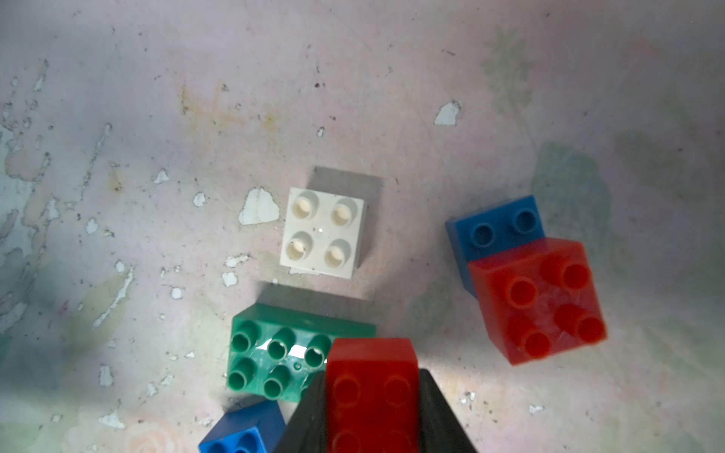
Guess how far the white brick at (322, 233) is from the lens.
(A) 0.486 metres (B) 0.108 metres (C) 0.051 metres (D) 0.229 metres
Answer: (B) 0.108 metres
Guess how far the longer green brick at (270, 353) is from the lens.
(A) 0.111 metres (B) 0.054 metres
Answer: (A) 0.111 metres
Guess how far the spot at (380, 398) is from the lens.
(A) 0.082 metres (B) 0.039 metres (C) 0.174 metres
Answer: (A) 0.082 metres
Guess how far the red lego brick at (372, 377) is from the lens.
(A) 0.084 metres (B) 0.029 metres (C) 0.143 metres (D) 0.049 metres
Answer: (A) 0.084 metres
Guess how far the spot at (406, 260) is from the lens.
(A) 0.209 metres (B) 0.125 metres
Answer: (B) 0.125 metres
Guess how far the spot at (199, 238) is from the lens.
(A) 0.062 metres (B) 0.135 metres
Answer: (B) 0.135 metres
